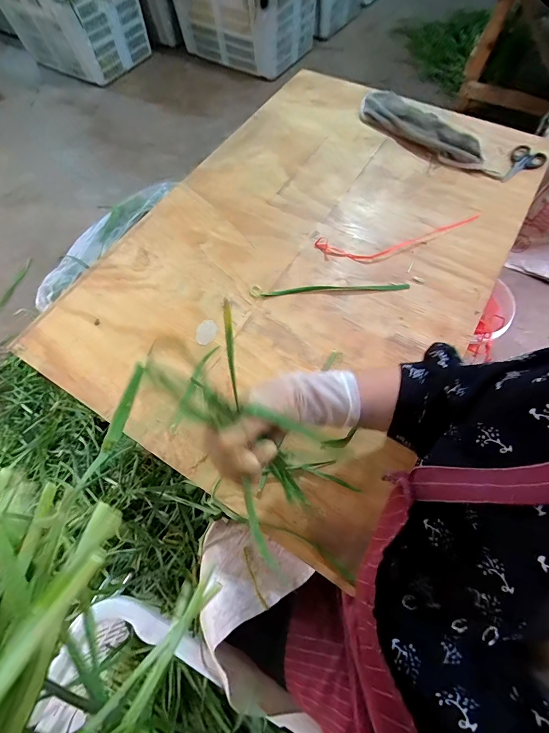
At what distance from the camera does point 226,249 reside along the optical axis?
603 mm

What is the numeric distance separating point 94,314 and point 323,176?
52.0 centimetres

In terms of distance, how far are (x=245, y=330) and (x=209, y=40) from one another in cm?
222.3

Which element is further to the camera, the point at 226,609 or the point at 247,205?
the point at 247,205

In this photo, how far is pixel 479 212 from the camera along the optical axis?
631 mm

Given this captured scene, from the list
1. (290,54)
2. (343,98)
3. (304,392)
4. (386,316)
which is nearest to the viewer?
(304,392)

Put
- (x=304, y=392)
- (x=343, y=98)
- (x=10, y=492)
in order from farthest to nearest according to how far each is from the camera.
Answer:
(x=343, y=98), (x=304, y=392), (x=10, y=492)

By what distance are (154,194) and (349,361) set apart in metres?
0.677

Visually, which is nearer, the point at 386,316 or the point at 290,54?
the point at 386,316

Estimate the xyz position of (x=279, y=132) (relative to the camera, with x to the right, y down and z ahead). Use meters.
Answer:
(0.011, -0.517, 0.734)

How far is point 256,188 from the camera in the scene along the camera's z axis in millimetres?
665

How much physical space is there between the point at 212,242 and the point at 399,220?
1.152 ft

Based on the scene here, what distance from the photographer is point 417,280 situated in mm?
560

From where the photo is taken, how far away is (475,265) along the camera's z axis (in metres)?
0.571

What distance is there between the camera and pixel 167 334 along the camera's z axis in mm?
534

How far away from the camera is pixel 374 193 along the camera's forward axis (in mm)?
674

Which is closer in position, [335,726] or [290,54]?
[335,726]

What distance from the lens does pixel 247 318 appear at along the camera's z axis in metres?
0.541

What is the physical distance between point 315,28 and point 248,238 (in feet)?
7.113

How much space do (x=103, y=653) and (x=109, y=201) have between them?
1743 mm

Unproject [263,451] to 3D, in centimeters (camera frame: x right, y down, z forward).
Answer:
(-0.9, 6.9, 28.3)

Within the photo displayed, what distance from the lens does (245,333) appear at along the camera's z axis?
52.7cm

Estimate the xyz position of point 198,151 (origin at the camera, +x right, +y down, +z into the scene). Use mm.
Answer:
(-377, -1076, 1667)
